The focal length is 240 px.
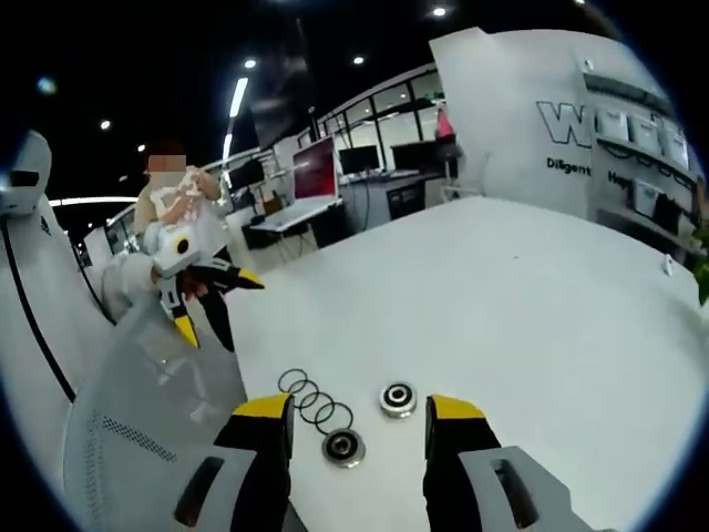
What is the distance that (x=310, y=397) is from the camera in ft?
0.875

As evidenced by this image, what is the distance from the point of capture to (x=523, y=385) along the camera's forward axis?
0.206 meters

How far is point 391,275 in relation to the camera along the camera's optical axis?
495 mm

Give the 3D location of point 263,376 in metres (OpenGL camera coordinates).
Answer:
(-0.140, -0.140, -0.310)

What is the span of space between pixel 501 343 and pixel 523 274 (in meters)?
0.212

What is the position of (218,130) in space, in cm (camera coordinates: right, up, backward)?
(-257.1, 283.4, -309.7)

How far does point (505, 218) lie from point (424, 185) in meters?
1.703

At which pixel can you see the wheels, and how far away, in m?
(397, 399), 0.221 m

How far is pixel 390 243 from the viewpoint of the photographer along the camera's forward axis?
657 mm

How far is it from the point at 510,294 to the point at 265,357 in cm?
43.3

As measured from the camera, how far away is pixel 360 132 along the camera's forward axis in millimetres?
3983

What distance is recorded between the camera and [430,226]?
725 mm

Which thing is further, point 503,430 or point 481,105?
point 481,105

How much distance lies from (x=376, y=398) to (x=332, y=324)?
0.166 meters

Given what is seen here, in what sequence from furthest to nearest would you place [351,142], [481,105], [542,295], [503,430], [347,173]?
[351,142]
[347,173]
[481,105]
[542,295]
[503,430]

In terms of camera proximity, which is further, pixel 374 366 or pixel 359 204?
pixel 359 204

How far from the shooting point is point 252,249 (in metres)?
3.710

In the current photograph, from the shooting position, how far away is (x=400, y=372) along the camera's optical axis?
0.276 m
